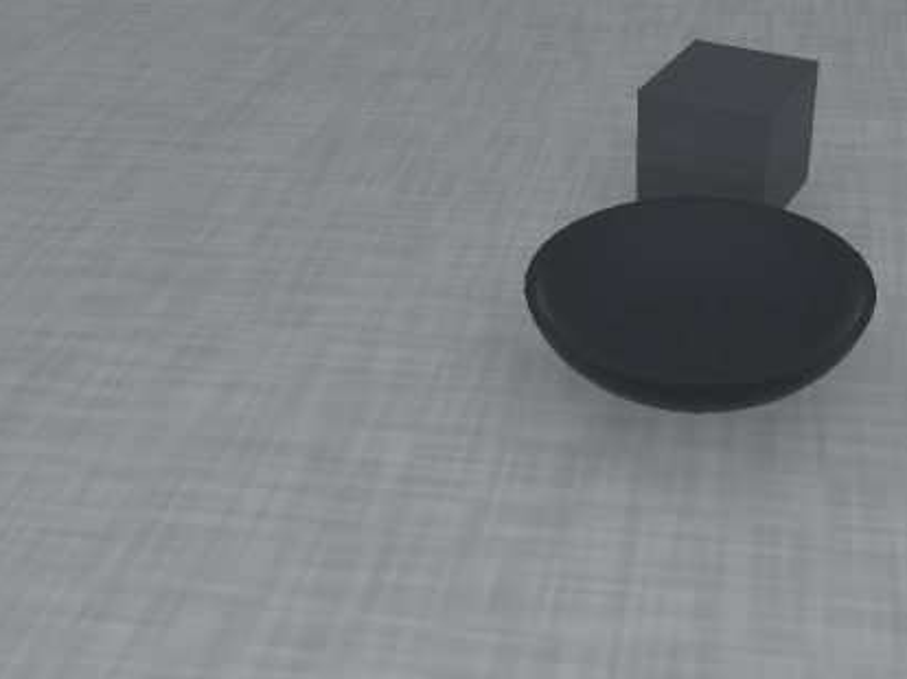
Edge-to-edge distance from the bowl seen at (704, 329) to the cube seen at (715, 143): 2.0 cm
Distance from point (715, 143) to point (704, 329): 6.6 cm
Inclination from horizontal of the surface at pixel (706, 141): 90 deg
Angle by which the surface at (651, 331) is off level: 0 deg
